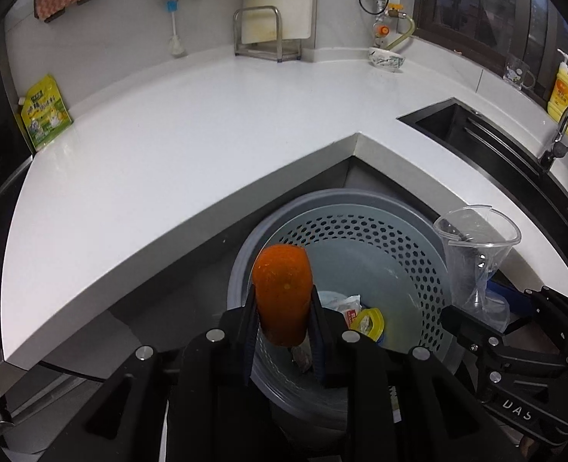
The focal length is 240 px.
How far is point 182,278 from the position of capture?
0.232 metres

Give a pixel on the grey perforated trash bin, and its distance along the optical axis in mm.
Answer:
(417, 259), 285 mm

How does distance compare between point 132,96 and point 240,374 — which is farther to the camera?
point 132,96

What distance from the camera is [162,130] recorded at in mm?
265

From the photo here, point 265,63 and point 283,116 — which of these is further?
point 265,63

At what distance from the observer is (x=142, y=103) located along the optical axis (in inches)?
14.02

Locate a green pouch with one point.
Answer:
[46,112]

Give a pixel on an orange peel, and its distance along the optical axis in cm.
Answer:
[282, 290], 10.1 cm

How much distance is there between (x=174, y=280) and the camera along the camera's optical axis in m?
0.225

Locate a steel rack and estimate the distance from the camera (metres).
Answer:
(279, 34), 0.431 metres

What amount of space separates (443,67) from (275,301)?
831mm

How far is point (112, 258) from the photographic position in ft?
0.478

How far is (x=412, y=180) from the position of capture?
0.236 metres

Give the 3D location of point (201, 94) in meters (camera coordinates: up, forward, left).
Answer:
(0.242, 0.347, 0.145)

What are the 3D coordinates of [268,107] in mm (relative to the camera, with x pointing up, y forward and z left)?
(171, 294, 22)

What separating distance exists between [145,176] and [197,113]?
145mm

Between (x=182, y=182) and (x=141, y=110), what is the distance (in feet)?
0.903

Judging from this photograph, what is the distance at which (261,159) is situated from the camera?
0.706 feet

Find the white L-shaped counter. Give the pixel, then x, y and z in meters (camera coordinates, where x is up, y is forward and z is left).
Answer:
[191,144], at (0.097, 0.236, 0.103)

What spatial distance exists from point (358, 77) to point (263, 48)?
0.311m

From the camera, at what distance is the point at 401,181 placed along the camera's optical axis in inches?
9.83

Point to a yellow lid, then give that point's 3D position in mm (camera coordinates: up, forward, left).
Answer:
[369,318], at (-154, 372, -150)

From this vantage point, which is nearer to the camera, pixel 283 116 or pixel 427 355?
pixel 427 355
